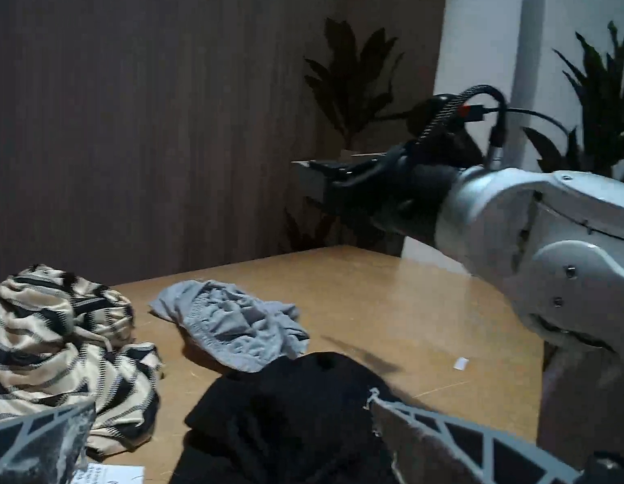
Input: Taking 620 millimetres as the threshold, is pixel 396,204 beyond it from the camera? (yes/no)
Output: No
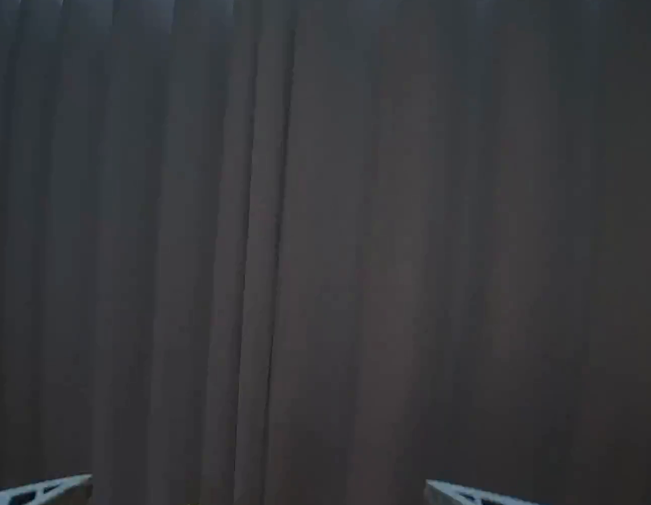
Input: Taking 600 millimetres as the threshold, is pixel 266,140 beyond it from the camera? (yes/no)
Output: Yes
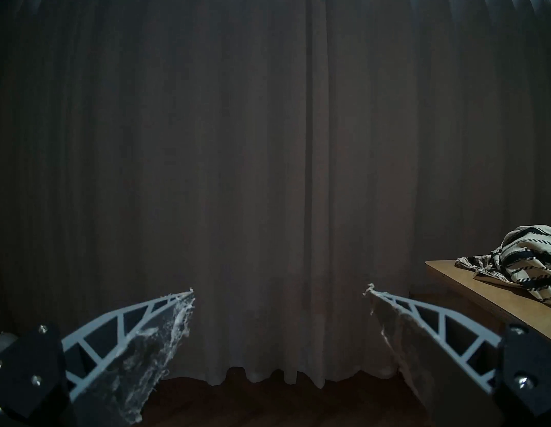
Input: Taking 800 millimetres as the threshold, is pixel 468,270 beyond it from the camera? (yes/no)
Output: No
